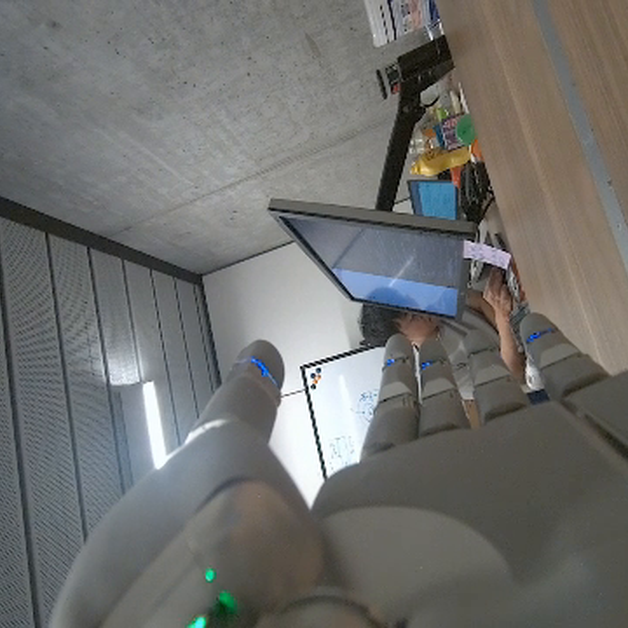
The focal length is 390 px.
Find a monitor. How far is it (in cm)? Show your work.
Location: (386, 253)
Endpoints: (303, 249), (468, 270)
Size in the image = √((468 − 303)² + (270 − 249)²) = 166 px
Actual size ≈ 35.0 cm
Distance = focal length × actual size ÷ size in the image = 390 × 35.0 ÷ 166 = 82.2 cm
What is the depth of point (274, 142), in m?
1.56
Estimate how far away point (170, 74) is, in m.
1.17
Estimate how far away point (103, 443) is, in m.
1.61
